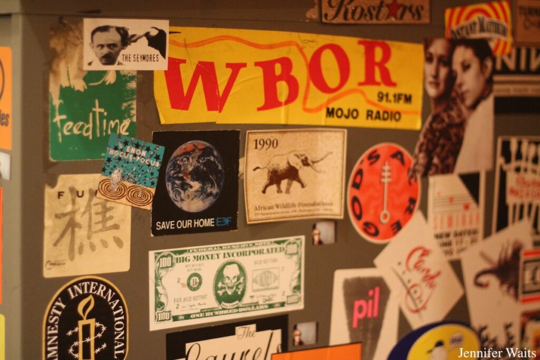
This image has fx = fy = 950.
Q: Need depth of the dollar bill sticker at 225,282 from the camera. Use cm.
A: around 94.7 cm
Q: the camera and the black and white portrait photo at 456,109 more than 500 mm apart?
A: yes
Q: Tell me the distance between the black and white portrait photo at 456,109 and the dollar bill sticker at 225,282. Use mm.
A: around 318 mm
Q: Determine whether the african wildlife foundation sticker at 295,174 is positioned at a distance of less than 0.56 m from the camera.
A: no
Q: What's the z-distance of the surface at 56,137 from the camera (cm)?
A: around 86.5 cm
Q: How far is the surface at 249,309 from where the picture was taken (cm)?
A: around 96.5 cm
